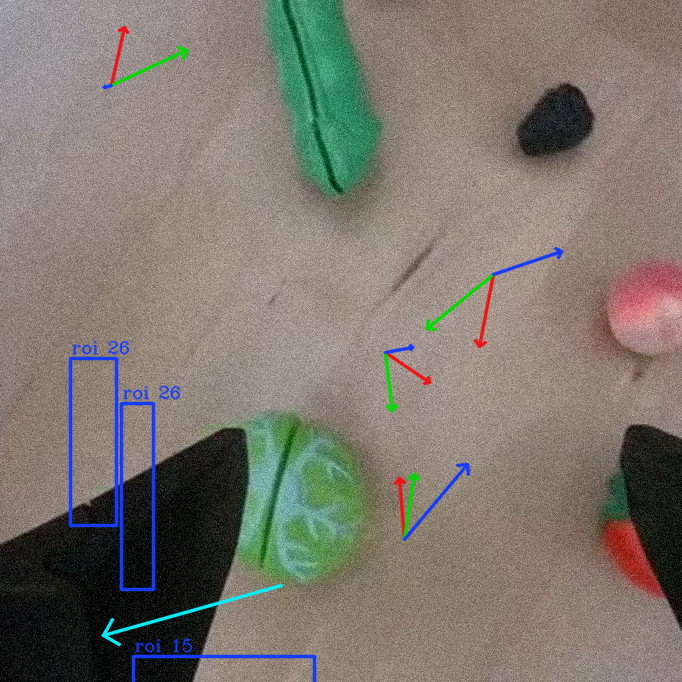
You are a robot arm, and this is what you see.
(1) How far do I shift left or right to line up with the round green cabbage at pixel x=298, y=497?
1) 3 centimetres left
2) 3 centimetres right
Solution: 1
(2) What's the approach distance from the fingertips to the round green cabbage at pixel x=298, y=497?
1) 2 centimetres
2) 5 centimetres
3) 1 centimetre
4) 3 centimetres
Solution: 2
